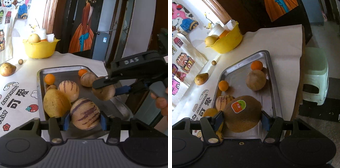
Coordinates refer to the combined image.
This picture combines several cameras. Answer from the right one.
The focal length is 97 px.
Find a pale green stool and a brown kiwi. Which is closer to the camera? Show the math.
Pale green stool: pixel (316, 76), depth ≈ 43.1 cm
Brown kiwi: pixel (242, 113), depth ≈ 11.7 cm
Depths: 11.7 < 43.1
Closer to the camera: brown kiwi
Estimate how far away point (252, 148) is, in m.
0.050
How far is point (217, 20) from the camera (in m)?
0.454
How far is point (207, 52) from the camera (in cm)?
51.5
